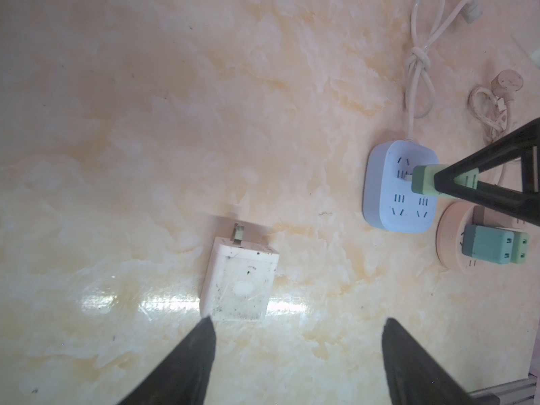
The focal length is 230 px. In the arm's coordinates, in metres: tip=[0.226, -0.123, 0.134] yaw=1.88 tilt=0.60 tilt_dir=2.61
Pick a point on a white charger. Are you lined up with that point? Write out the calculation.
White charger: pixel (240, 277)
Spot straight below the gripper: (238, 262)
Gap right in the picture: about 0.002 m
Gap up in the picture: about -0.012 m
Picture right, in the arm's axes = (cos(yaw), sin(yaw)) = (cos(1.88), sin(1.88)) = (-0.304, 0.953)
Picture up, in the arm's axes = (-sin(yaw), cos(yaw)) = (-0.953, -0.304)
Move = gap right * picture right + gap up * picture up = 0.002 * (-0.304, 0.953) + (-0.012) * (-0.953, -0.304) = (0.011, 0.006) m
Goal = tip + move = (0.226, -0.123) + (0.011, 0.006) = (0.237, -0.117) m
Length of the move = sqrt(0.011^2 + 0.006^2) = 0.013 m
Lined up (within 0.02 m)? 0.013 < 0.02, so yes
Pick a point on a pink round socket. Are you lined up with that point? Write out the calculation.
Pink round socket: pixel (449, 227)
Spot straight below the gripper: (238, 262)
Gap right in the picture: about 0.304 m
Gap up in the picture: about -0.003 m
Picture right, in the arm's axes = (cos(yaw), sin(yaw)) = (cos(1.88), sin(1.88)) = (-0.304, 0.953)
Picture up, in the arm's axes = (-sin(yaw), cos(yaw)) = (-0.953, -0.304)
Move = gap right * picture right + gap up * picture up = 0.304 * (-0.304, 0.953) + (-0.003) * (-0.953, -0.304) = (-0.090, 0.291) m
Goal = tip + move = (0.226, -0.123) + (-0.090, 0.291) = (0.136, 0.168) m
Length of the move = sqrt((-0.090)^2 + 0.291^2) = 0.305 m
Lined up (within 0.02 m)? 0.305 >= 0.02, so no
